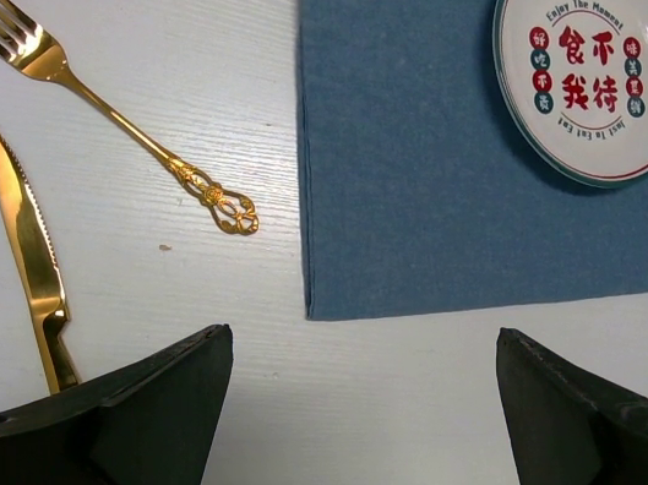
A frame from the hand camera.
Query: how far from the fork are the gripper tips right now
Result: Something like 26.8 cm.
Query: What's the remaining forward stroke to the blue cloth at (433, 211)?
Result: Approx. 18.0 cm.
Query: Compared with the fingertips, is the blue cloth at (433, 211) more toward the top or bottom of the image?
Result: The blue cloth at (433, 211) is closer to the top edge than the fingertips.
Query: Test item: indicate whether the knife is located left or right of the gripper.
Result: From what I can see, left.
